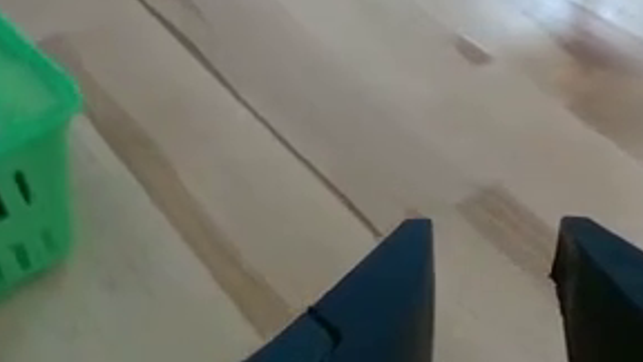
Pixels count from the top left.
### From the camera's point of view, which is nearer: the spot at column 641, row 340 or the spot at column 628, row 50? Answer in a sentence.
Looking at the spot at column 641, row 340 and the spot at column 628, row 50, the camera sits closer to the spot at column 641, row 340.

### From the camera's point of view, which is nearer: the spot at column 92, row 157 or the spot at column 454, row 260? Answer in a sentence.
Looking at the spot at column 92, row 157 and the spot at column 454, row 260, the camera sits closer to the spot at column 454, row 260.

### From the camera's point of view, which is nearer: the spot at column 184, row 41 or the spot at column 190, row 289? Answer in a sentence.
Looking at the spot at column 184, row 41 and the spot at column 190, row 289, the camera sits closer to the spot at column 190, row 289.

